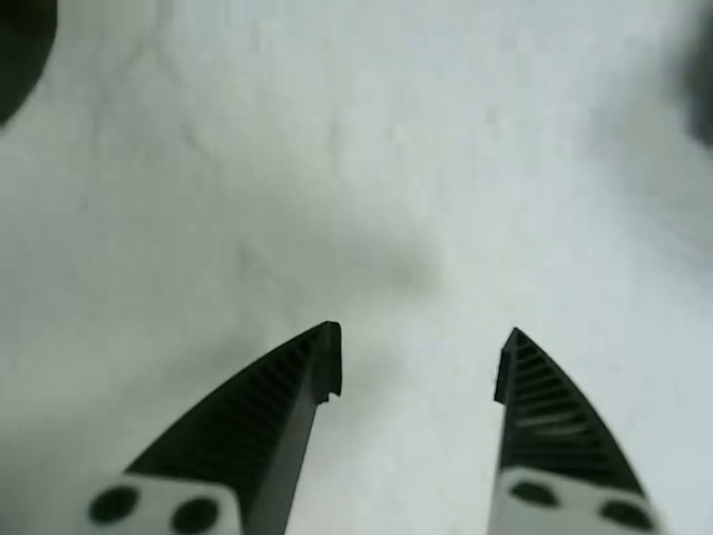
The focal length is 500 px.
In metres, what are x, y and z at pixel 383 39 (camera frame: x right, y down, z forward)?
(0.010, -0.067, 0.155)

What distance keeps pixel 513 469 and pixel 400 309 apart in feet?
0.25

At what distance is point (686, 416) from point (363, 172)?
0.13m

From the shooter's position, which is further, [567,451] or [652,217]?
[652,217]

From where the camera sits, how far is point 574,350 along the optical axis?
16.1 centimetres

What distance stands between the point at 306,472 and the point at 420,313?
0.189 feet

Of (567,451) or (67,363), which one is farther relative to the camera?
(67,363)

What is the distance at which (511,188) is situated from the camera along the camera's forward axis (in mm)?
159

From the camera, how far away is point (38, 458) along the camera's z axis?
14.0 cm

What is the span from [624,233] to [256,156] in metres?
0.12

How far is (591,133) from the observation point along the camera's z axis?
0.16 metres

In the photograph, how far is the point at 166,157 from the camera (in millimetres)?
146

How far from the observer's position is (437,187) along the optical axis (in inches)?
6.13

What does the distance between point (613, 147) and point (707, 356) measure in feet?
0.25

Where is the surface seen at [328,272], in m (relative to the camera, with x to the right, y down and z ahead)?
(-0.007, 0.004, 0.151)

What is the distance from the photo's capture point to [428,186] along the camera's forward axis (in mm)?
155

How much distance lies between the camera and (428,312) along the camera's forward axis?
0.508 ft

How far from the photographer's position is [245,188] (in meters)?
0.15

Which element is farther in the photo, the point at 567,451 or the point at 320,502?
the point at 320,502

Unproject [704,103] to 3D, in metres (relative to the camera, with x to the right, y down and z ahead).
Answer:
(0.118, -0.052, 0.168)

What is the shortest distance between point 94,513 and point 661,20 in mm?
204
